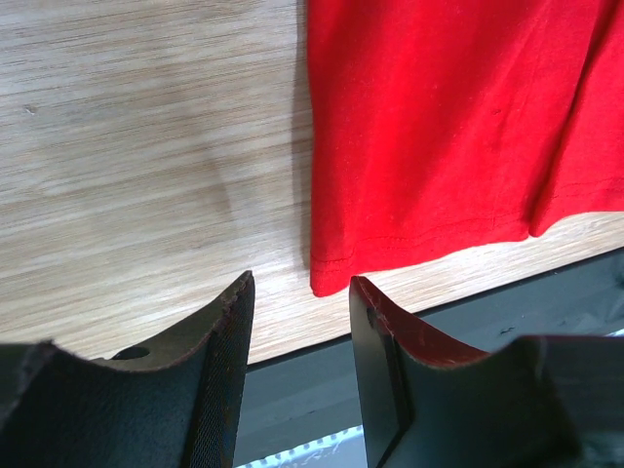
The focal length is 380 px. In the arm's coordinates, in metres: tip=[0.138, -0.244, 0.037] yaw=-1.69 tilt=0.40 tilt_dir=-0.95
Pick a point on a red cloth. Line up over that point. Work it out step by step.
Red cloth: at (469, 116)
Spot straight below the gripper: (285, 240)
Offset right in the picture ≈ 0.072 m
Offset up in the picture ≈ 0.054 m
Picture right, in the arm's axes = (cos(yaw), sin(yaw)) = (cos(-1.69), sin(-1.69)) = (-0.119, -0.993)
Picture up, in the arm's axes = (-sin(yaw), cos(yaw)) = (0.993, -0.119)
Move = offset right × picture right + offset up × picture up = 0.072 × (-0.119, -0.993) + 0.054 × (0.993, -0.119) = (0.045, -0.078) m
Target = tip + move = (0.138, -0.244) + (0.045, -0.078) = (0.183, -0.322) m
Length of the move = √(0.045² + (-0.078)²) = 0.090 m
Lined up to begin with (within 0.02 m)? 0.090 ≥ 0.02, so no
